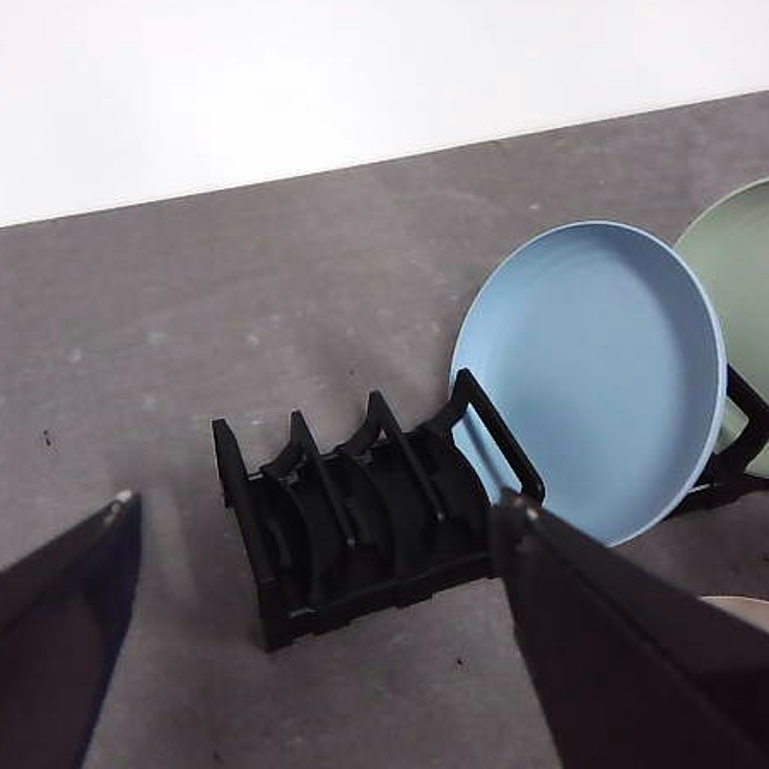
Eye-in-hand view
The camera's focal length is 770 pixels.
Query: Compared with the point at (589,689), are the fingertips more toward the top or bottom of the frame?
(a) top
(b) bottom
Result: a
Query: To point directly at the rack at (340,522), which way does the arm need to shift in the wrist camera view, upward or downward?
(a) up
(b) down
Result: b
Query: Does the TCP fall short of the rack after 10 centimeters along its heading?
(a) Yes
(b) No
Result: a
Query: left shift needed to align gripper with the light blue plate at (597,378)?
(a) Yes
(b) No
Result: b
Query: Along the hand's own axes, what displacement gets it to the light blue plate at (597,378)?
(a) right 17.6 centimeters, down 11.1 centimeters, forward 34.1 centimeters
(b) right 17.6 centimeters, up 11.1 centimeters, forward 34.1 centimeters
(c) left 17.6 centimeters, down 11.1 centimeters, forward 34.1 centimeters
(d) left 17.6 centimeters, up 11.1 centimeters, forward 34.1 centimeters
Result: a
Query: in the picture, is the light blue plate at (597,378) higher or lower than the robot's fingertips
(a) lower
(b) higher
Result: b
